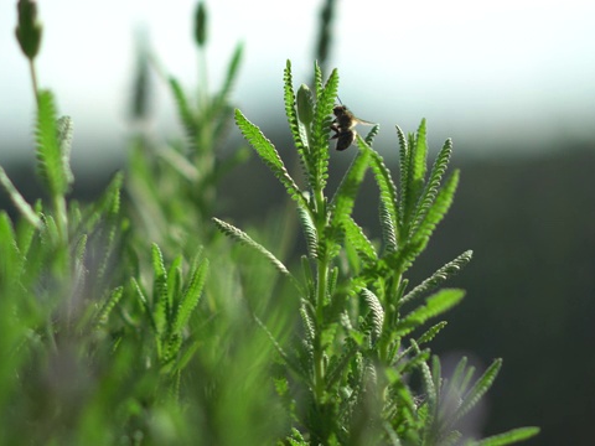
which one is more distant the green leaf @ (321, 133) or the bee @ (345, 126)
Answer:
bee
What would a ruler say the narrow leaf @ (268, 156) is, lengthwise? (Unit: metres) Round it.
Answer:
0.03
What's the depth of the narrow leaf @ (268, 156) in this frame? (Unit: metres) Round it.
Answer:
0.33
In the real world, how long is the green leaf @ (321, 133)? (Unit: metres) Round it.
Answer:
0.03
